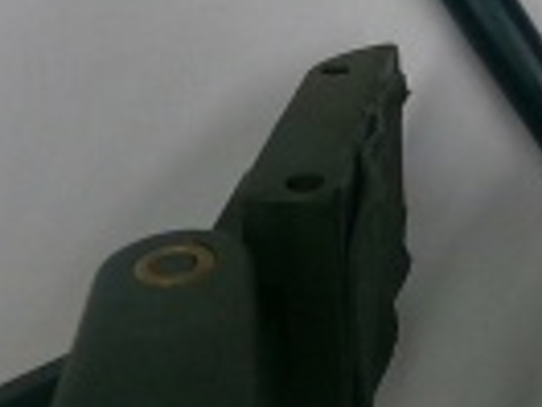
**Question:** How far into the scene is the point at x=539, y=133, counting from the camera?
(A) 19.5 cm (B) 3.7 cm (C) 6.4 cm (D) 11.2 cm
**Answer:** (D)

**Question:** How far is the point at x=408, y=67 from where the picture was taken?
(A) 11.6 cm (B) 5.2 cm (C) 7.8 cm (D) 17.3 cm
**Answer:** (A)

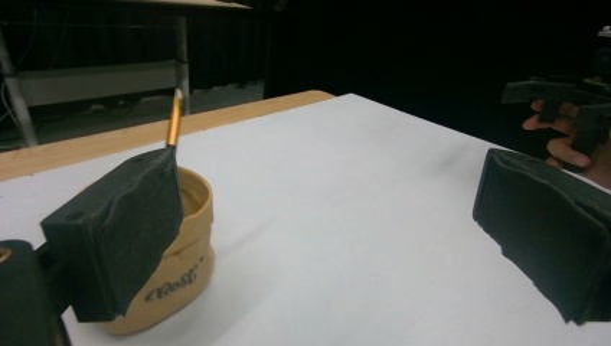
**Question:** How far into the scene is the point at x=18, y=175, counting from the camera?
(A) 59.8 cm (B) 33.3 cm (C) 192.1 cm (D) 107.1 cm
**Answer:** (B)

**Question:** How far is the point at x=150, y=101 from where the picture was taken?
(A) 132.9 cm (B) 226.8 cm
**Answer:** (B)

